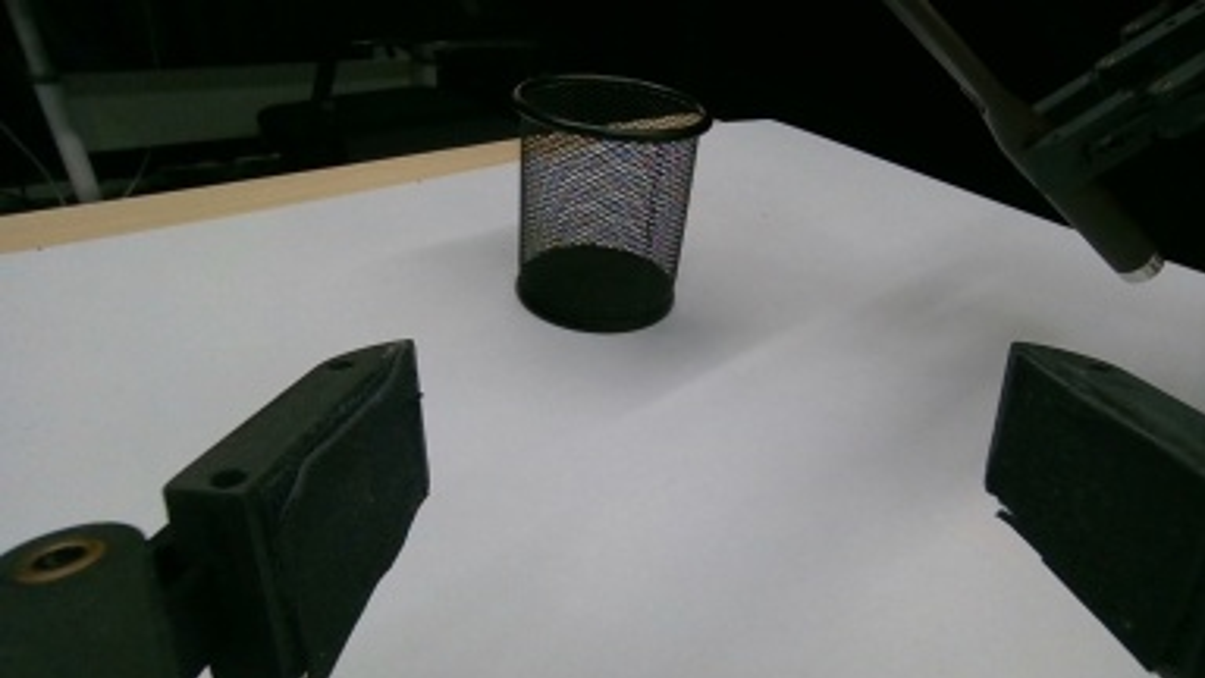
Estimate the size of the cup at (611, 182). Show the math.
Actual span ≈ 12.9 cm
Opposite edges: (611, 76), (611, 331)
Apparent span = 331 - 76 = 255 px
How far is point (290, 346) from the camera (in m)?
0.29
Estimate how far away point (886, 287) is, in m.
0.42
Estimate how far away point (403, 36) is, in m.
0.96
